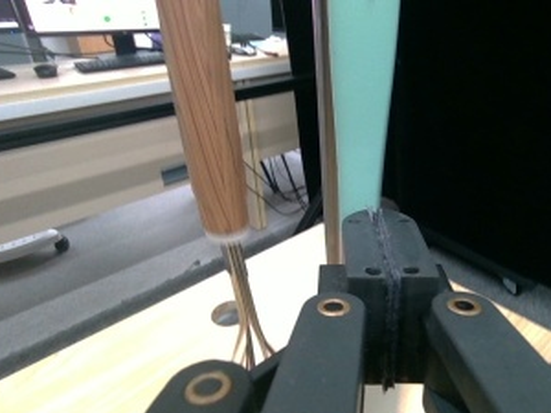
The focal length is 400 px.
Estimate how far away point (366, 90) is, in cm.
9.3
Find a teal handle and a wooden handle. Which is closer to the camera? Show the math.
Teal handle: at (362, 94), depth ≈ 9.3 cm
Wooden handle: at (206, 120), depth ≈ 12.1 cm
Comparison: 9.3 < 12.1
Closer: teal handle
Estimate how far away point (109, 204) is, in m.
1.344
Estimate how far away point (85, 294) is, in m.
1.442
